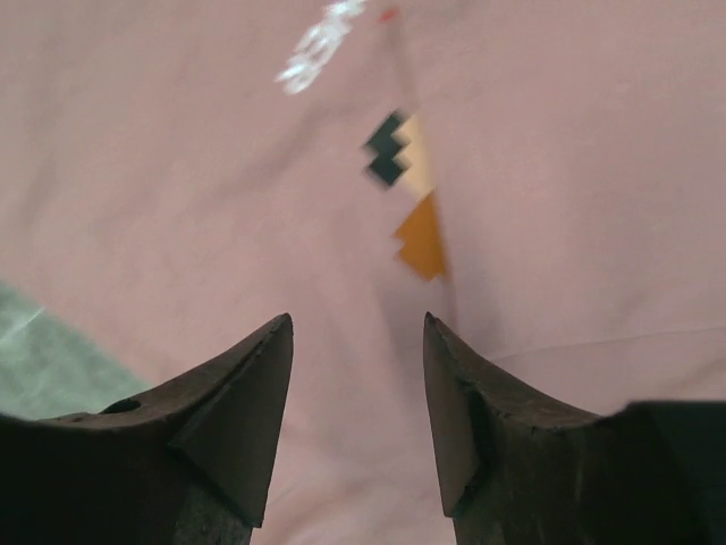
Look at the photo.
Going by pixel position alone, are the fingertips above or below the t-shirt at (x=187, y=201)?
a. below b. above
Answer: a.
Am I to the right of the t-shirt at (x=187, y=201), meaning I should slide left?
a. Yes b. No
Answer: a.
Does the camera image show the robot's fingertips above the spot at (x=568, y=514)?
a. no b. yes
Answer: b.
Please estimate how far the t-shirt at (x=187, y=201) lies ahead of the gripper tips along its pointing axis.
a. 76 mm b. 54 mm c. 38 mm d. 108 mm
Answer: a.
